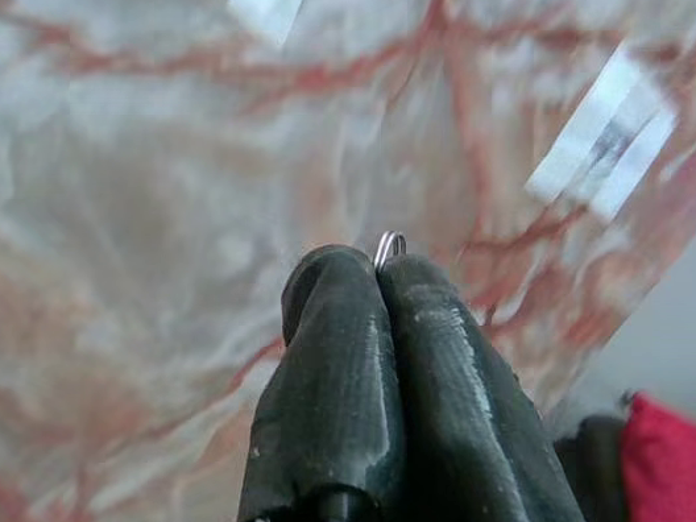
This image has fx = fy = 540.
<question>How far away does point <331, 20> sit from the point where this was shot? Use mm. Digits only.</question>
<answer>277</answer>
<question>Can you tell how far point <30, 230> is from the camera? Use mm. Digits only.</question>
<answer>271</answer>
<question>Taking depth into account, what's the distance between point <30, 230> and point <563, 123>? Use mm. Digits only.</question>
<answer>349</answer>
